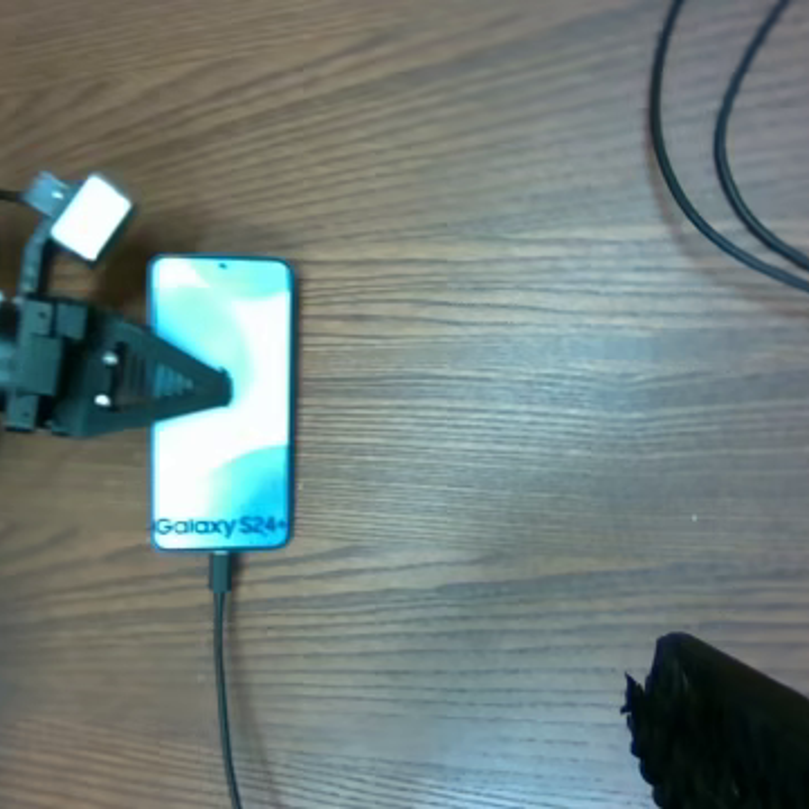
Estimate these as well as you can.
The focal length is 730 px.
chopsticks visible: No
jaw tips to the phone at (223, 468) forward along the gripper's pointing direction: 10.9 inches
